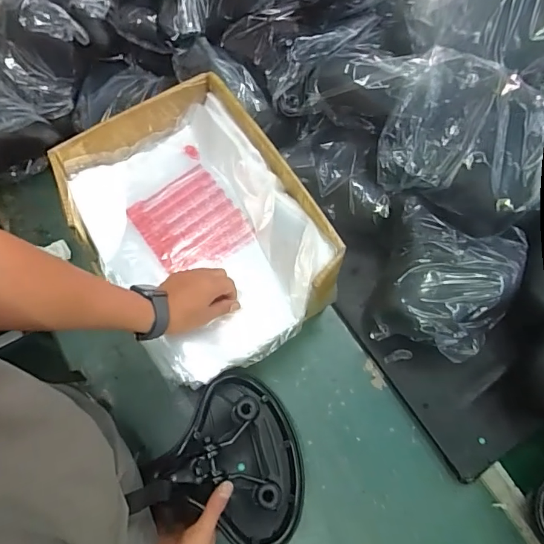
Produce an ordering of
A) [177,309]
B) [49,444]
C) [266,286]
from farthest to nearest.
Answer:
[266,286] > [177,309] > [49,444]

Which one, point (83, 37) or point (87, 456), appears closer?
point (87, 456)

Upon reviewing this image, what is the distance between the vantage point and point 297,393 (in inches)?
30.39

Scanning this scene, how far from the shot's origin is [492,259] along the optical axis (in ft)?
2.312

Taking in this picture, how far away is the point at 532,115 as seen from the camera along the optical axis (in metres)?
0.646

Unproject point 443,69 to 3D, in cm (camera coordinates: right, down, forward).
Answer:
(26.7, -31.5, 68.9)

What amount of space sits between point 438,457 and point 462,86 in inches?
23.11

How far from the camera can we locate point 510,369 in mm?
739

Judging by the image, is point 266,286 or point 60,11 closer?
point 266,286

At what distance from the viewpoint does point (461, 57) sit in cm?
67.8

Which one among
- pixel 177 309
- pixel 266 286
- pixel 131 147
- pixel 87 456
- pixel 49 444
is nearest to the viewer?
pixel 49 444

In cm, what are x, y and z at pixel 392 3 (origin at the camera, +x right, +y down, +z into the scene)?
(22.3, -49.7, 82.0)

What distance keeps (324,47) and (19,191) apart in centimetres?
68.8

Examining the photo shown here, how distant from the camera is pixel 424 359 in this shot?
2.512 ft

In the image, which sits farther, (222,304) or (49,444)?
(222,304)

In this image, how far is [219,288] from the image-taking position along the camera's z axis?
650 mm

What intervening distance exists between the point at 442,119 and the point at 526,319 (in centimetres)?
35.4

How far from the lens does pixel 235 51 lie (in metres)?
0.845

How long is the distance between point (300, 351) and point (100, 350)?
35.8 centimetres

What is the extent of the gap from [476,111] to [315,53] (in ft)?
0.984

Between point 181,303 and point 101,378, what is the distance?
0.891ft

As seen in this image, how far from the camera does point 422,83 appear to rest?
0.691 meters

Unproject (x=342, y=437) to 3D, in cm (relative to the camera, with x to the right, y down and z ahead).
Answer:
(11.7, 27.7, 74.0)
